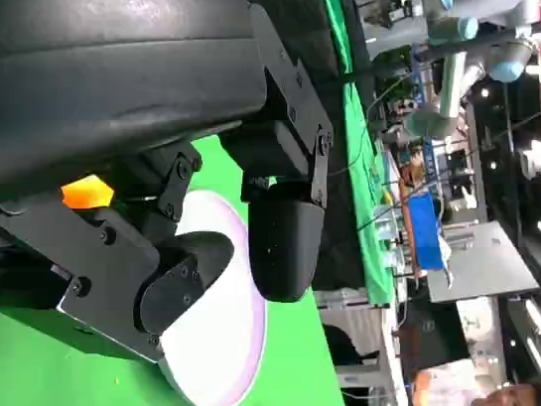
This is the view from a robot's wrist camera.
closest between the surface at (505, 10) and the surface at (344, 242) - the surface at (344, 242)
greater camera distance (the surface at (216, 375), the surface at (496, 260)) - the surface at (496, 260)
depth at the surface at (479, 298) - 1.30 m
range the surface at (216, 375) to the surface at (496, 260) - 1.41 m
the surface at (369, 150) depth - 1.27 m
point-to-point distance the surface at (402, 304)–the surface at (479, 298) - 0.29 m
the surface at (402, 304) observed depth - 1.49 m
